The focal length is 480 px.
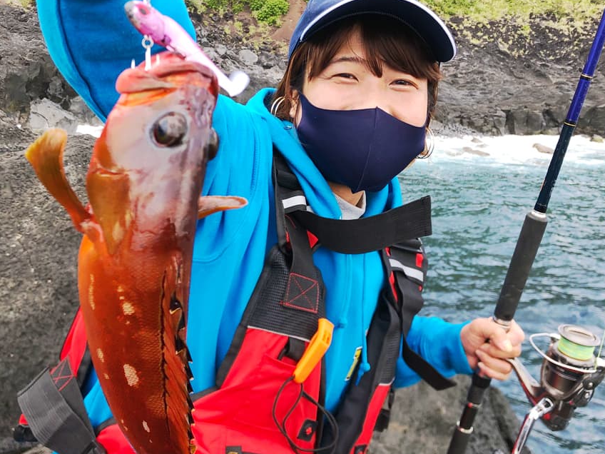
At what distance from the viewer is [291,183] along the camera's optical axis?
1.65m

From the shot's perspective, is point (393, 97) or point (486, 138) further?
point (486, 138)

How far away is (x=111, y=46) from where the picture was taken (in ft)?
4.06

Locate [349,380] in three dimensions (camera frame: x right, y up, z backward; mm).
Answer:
(178, -590, -1855)

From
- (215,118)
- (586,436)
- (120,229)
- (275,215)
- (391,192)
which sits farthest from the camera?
(586,436)

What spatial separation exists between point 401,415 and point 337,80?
2.80m

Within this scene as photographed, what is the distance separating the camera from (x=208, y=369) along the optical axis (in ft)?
4.92

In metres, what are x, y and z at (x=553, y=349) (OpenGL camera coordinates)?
(1.22, -0.59, -2.38)

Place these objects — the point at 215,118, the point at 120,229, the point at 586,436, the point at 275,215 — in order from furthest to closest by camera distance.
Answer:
the point at 586,436
the point at 275,215
the point at 215,118
the point at 120,229

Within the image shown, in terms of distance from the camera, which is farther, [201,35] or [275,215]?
[201,35]

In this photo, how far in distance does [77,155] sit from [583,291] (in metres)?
7.53

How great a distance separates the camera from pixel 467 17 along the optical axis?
1269 inches

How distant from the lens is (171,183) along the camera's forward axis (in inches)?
28.6

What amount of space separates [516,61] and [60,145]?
32211mm

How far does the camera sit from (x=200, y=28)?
26.8m

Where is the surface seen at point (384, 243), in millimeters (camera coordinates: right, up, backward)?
(280, -57, -1657)

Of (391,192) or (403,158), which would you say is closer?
(403,158)

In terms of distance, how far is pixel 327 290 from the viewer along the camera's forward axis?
1693 millimetres

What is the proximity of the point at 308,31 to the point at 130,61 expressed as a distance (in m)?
0.63

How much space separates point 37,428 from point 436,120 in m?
22.5

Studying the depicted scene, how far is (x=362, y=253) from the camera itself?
1.61 meters

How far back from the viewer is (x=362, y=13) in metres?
1.62

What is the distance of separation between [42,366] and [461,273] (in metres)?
6.63
